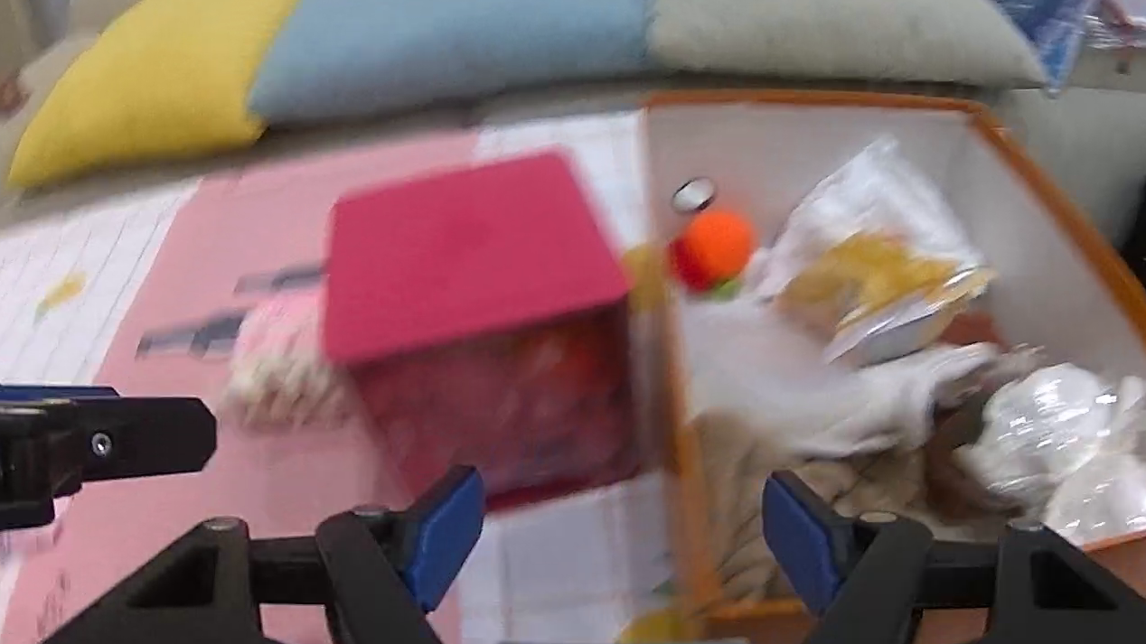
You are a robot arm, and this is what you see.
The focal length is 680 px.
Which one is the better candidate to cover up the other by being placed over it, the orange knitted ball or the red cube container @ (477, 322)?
The red cube container
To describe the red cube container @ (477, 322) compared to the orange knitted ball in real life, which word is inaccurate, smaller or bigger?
Smaller
